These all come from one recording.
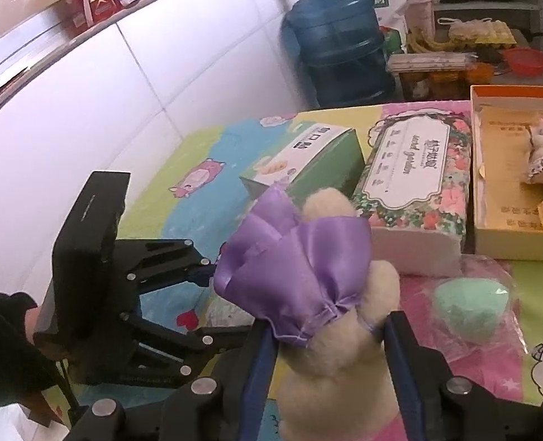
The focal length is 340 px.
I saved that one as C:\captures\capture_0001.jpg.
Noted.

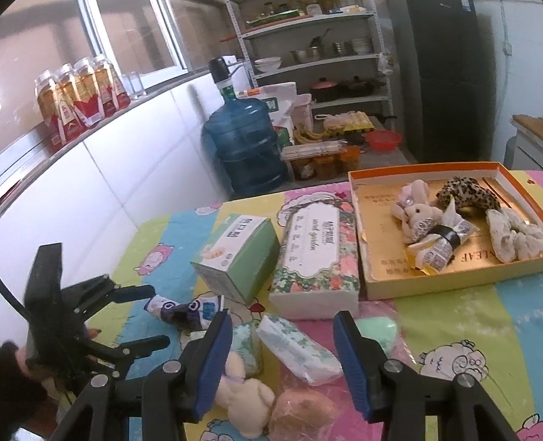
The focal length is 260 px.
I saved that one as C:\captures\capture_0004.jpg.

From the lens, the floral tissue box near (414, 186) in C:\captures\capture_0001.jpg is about 218 mm away.
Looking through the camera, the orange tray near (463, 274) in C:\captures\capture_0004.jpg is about 203 mm away.
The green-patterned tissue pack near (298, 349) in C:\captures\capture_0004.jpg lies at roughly 182 mm from the camera.
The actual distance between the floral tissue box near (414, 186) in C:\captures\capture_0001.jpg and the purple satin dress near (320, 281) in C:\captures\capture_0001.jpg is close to 143 mm.
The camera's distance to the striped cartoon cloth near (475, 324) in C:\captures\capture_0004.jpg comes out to 181 mm.
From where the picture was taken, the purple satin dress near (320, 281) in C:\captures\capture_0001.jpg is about 110 mm away.
